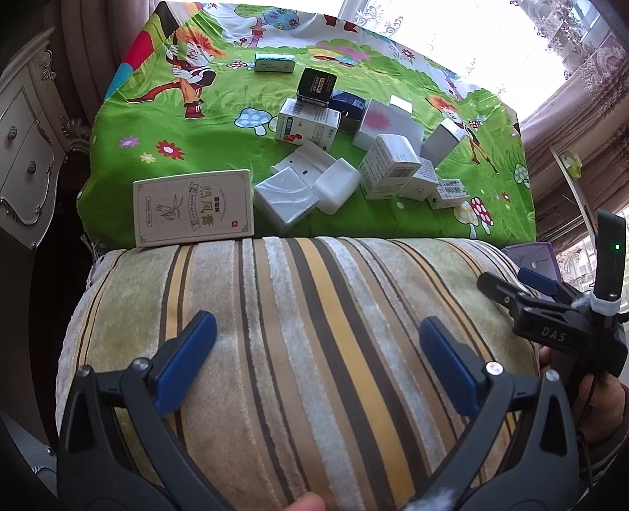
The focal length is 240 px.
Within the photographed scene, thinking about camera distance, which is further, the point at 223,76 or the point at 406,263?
the point at 223,76

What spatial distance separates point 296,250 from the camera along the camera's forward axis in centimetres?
16.0

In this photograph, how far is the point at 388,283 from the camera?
14.9 cm

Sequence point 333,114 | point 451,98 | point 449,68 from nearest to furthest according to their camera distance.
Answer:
1. point 333,114
2. point 451,98
3. point 449,68

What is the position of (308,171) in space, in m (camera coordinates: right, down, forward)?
(-0.011, -0.083, 0.263)

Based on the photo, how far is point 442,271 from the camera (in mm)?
174

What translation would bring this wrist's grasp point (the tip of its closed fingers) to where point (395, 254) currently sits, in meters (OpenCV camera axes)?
(0.059, -0.028, 0.048)

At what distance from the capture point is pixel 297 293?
0.131 m

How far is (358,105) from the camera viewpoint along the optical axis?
0.939ft

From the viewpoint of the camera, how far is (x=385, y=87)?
42.8cm

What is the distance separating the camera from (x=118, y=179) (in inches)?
6.80

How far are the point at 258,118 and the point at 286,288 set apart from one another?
249mm

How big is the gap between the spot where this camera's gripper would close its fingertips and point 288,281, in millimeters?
23

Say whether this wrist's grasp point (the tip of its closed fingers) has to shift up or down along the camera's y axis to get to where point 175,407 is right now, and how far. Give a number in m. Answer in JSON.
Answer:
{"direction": "down", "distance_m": 0.022}

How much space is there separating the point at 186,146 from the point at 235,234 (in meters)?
0.152

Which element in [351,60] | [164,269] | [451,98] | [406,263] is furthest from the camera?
[451,98]

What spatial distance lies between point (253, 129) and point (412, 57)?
2.054ft

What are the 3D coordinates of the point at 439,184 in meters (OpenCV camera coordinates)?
(0.164, -0.082, 0.291)

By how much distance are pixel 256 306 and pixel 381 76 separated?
22.43 inches

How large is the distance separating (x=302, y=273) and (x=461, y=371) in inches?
4.00

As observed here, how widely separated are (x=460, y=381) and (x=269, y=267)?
0.118m

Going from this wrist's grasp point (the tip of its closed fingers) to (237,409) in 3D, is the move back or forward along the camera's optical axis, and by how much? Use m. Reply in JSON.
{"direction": "back", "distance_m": 0.053}

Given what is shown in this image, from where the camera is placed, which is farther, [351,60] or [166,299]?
[351,60]

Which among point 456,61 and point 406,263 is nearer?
point 406,263

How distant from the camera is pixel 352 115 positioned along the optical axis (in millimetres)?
297

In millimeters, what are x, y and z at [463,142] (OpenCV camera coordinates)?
(321, -228, 432)

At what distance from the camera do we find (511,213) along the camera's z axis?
38.3cm
